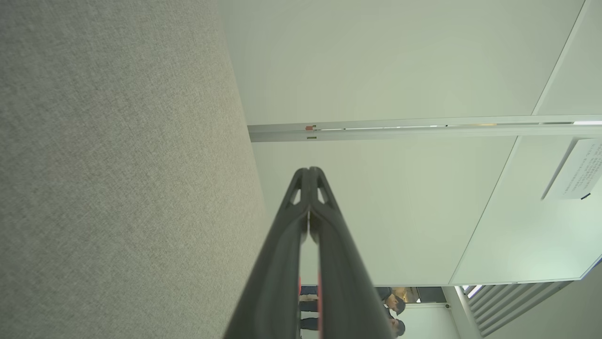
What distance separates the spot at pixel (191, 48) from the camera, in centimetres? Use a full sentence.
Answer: From the viewpoint of this photo, the spot at pixel (191, 48) is 26.1 centimetres away.
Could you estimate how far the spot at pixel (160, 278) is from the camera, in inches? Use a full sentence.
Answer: The spot at pixel (160, 278) has a depth from the camera of 8.2 inches.
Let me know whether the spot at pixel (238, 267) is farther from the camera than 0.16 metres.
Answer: yes
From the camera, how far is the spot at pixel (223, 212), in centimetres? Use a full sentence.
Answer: From where the picture was taken, the spot at pixel (223, 212) is about 33.1 centimetres away.
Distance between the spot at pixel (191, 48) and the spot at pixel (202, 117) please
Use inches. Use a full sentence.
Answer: Measured in 3D, the distance from the spot at pixel (191, 48) to the spot at pixel (202, 117) is 3.1 inches.
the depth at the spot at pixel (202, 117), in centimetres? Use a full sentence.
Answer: From the lens, the spot at pixel (202, 117) is about 28.2 centimetres away.
